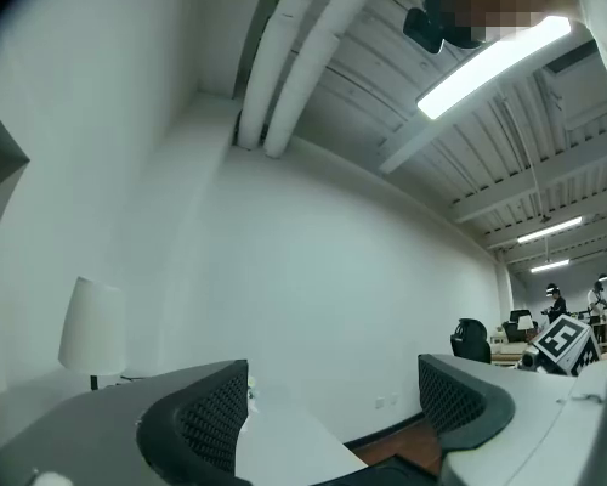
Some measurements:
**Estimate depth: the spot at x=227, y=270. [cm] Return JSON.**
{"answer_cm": 109.2}

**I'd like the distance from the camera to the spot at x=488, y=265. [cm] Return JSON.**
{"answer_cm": 259.2}

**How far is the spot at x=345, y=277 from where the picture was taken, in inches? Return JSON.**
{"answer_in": 53.2}

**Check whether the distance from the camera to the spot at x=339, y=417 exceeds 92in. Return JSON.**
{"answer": false}

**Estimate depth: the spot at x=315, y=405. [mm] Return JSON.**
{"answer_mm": 958}

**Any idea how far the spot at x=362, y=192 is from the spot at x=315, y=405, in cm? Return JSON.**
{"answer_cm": 182.5}

